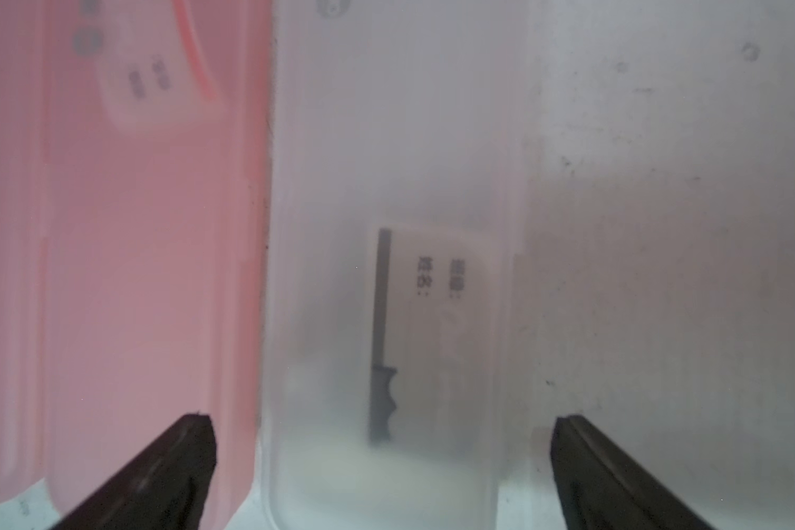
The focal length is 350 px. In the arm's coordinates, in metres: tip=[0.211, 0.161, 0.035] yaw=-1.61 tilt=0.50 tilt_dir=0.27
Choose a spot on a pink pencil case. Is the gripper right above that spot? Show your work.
Pink pencil case: pixel (84, 63)
Spot straight below the gripper: (403, 396)
Gap right in the image ≈ -0.120 m
Gap up in the image ≈ 0.112 m
Image right, in the arm's axes = (cos(yaw), sin(yaw)) = (cos(-1.61), sin(-1.61)) = (-0.039, -0.999)
Image up, in the arm's axes = (-sin(yaw), cos(yaw)) = (0.999, -0.039)
Move = gap right × image right + gap up × image up = -0.120 × (-0.039, -0.999) + 0.112 × (0.999, -0.039) = (0.117, 0.116) m
Goal = tip + move = (0.211, 0.161) + (0.117, 0.116) = (0.328, 0.277) m
Distance to move = √(0.117² + 0.116²) = 0.165 m
Lined up (within 0.02 m)? 0.165 ≥ 0.02, so no
